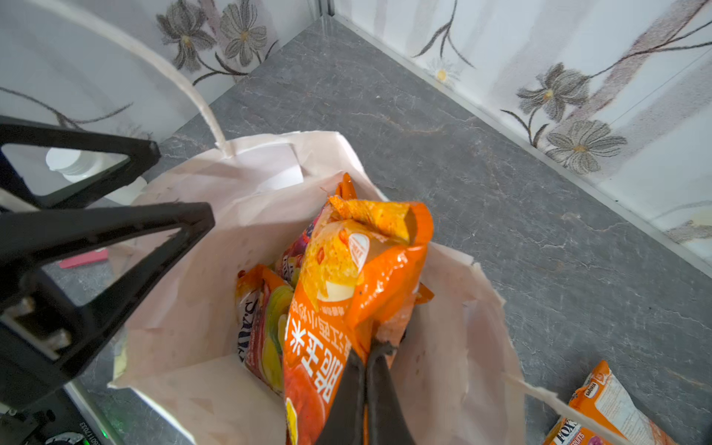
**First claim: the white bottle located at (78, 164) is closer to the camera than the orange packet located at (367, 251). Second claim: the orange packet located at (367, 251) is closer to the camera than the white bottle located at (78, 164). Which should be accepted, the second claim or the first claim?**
the second claim

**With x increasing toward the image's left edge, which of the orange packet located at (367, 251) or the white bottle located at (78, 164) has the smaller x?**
the orange packet

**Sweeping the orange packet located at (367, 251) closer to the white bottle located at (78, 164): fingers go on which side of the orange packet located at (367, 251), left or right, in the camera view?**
right

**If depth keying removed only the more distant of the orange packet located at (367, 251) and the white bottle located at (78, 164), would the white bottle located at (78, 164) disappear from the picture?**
yes

